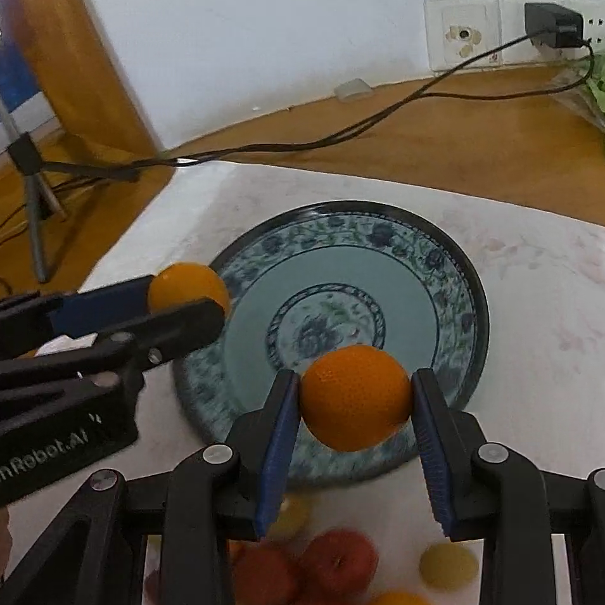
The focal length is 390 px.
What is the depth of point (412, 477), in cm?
16.5
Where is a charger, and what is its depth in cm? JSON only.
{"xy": [555, 27], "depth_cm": 28.9}
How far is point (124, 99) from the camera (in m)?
0.342
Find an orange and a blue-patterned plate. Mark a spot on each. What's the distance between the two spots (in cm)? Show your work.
Orange: at (355, 393), depth ~ 10.8 cm
Blue-patterned plate: at (320, 279), depth ~ 23.7 cm
Offset in the image plane ~ 4.0 cm
Depth offset = 23.7 - 10.8 = 12.9 cm
Distance = sqrt(offset in the image plane**2 + depth offset**2) = sqrt(4.0**2 + 12.9**2) = 13.5 cm
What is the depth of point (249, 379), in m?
0.205
